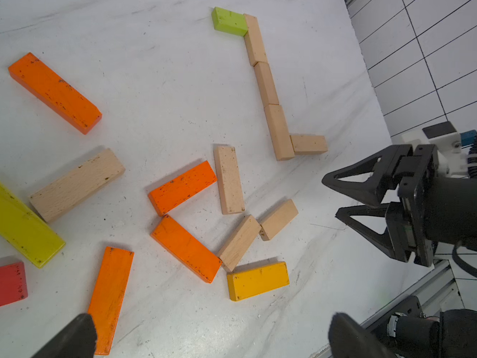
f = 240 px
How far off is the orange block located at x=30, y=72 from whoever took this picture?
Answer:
About 9.8 inches.
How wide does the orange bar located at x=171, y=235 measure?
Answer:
About 1.2 inches.
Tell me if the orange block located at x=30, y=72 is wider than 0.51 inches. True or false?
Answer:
True.
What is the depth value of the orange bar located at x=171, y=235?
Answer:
About 10.9 inches.
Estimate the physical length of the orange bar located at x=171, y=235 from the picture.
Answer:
About 3.5 inches.
